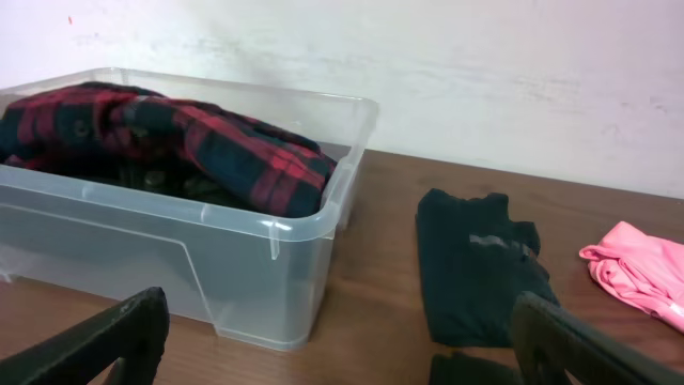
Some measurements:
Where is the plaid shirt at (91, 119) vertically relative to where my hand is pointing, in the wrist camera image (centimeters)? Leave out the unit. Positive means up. 1.0
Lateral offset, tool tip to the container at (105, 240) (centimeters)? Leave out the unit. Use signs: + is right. -16.4
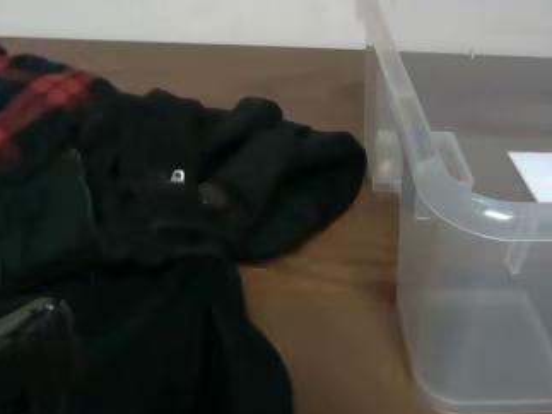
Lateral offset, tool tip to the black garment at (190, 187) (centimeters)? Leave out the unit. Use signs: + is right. -7.1
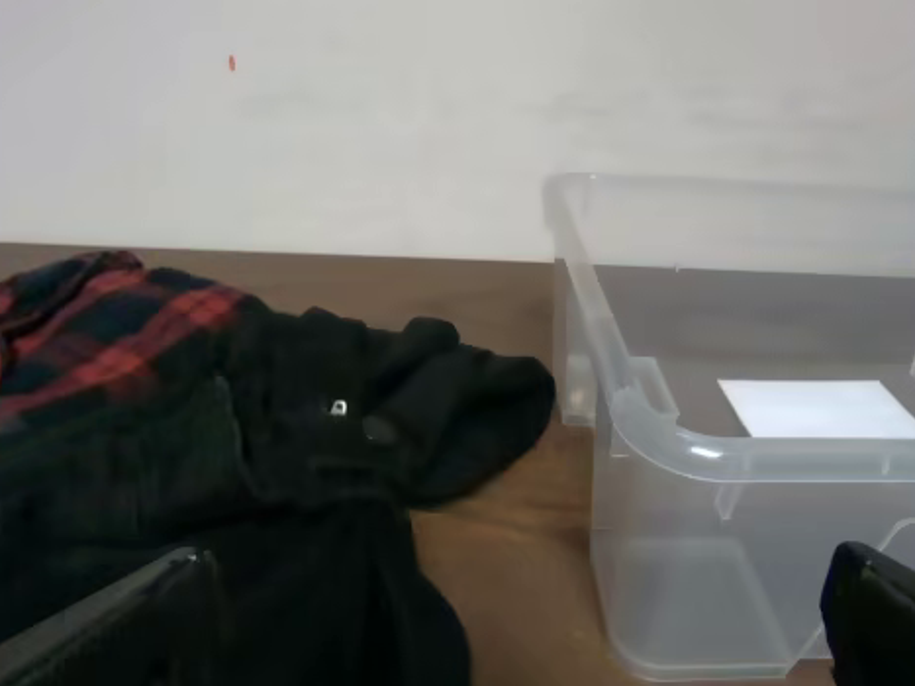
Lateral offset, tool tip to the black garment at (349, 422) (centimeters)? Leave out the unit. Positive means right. -7.1
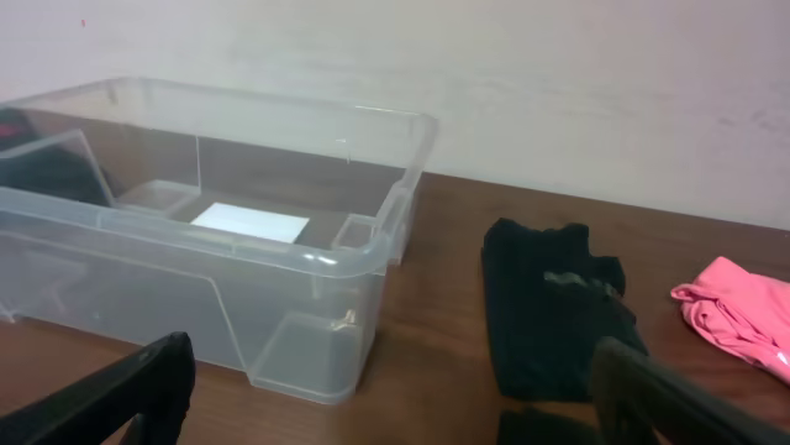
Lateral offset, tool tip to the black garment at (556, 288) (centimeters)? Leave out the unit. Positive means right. 13.7
